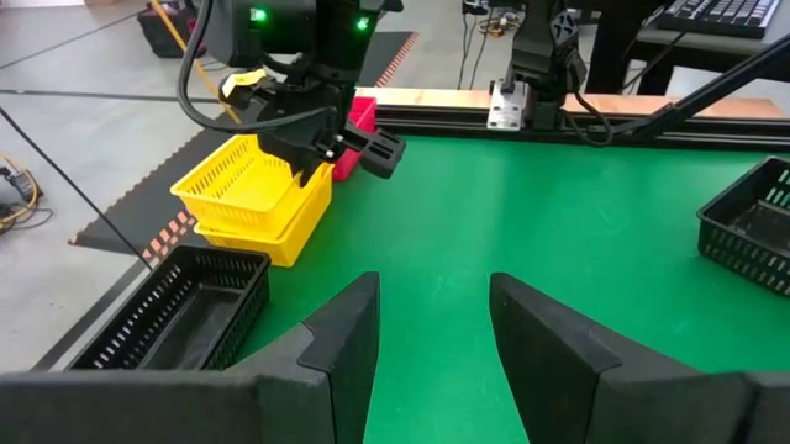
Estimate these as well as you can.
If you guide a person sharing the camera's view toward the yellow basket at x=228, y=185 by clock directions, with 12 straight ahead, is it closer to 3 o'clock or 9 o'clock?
9 o'clock
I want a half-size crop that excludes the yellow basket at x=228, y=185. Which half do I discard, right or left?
left
